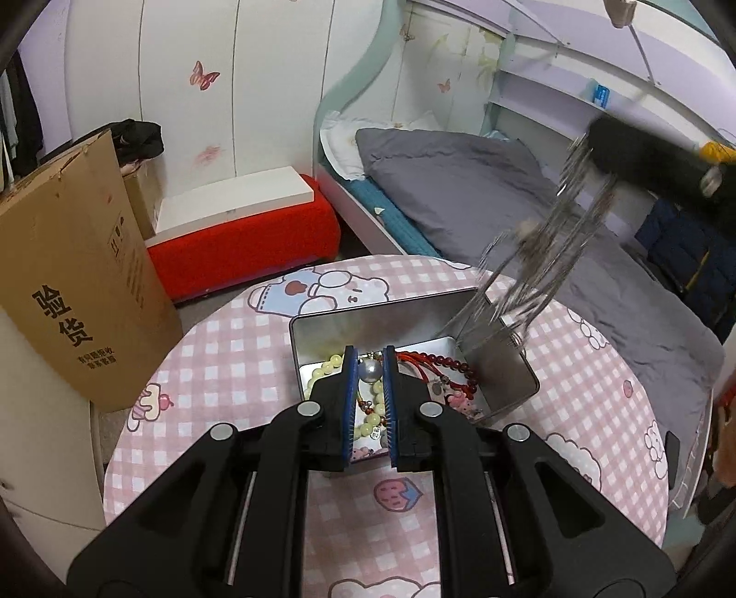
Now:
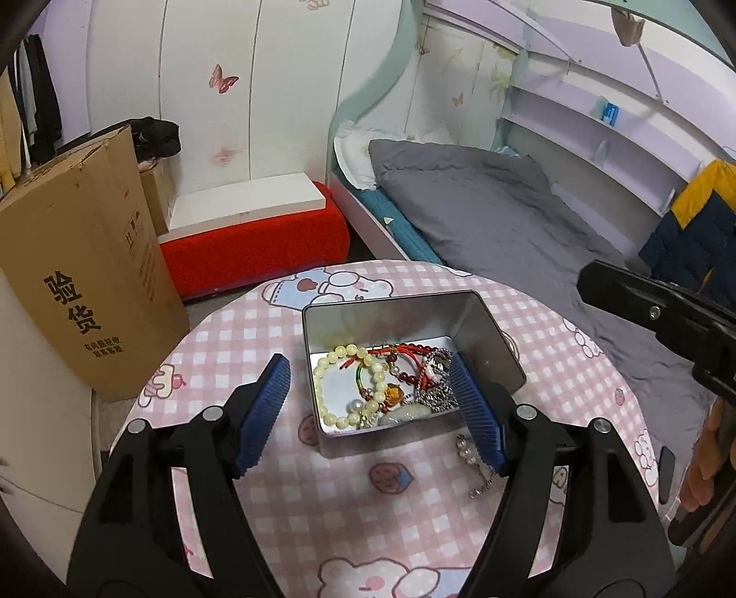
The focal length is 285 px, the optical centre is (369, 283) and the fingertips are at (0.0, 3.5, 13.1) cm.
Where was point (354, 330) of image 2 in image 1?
[348, 335]
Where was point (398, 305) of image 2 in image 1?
[394, 308]
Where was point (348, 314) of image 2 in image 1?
[340, 322]
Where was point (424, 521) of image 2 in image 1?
[434, 536]
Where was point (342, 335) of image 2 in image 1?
[336, 342]
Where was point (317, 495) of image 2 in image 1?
[319, 516]
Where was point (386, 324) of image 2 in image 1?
[383, 329]
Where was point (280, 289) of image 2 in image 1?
[267, 294]
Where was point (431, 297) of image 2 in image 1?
[431, 297]
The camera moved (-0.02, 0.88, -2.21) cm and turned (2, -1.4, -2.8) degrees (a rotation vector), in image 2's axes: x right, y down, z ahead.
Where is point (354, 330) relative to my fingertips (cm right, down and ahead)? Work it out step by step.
In image 1: (348, 335)
Lens distortion: too large to triangulate
Estimated depth ~ 22.3 cm
Right of the camera = (x - centre x) * depth / focal length = (354 - 369) * 22.3 / 285 = -1.2 cm
Down from the camera = (y - centre y) * depth / focal length = (330 - 283) * 22.3 / 285 = 3.7 cm
Offset = (right, down, depth) - fingertips = (-1.2, 3.7, 22.3) - (0.0, 3.5, 13.1) = (-1.2, 0.2, 9.2) cm
Between the fingers? no
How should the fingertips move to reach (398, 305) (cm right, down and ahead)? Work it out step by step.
In image 1: (394, 308)
Lens distortion: small
Without the rotation = (394, 308) rotated by (-2, 1.4, 2.8) degrees = (400, 320)
Shift in y = 320 - 305 = 15 px
Pixels from centre = 320 - 283 = 37 px
Depth = (focal length * move down - pixels from centre * move ahead) / shift = (285 * 0.88 - 37 * (-2.21)) / 15 = (250.8 - (-81.77)) / 15 = 332.57 / 15 = 22.2 cm
Right of the camera = (x - centre x) * depth / focal length = (398 - 369) * 22.2 / 285 = 2.3 cm
Down from the camera = (y - centre y) * depth / focal length = (305 - 283) * 22.2 / 285 = 1.7 cm
Offset = (right, down, depth) - fingertips = (2.3, 1.7, 22.2) - (0.0, 3.5, 13.1) = (2.3, -1.8, 9.1) cm
Between the fingers? no
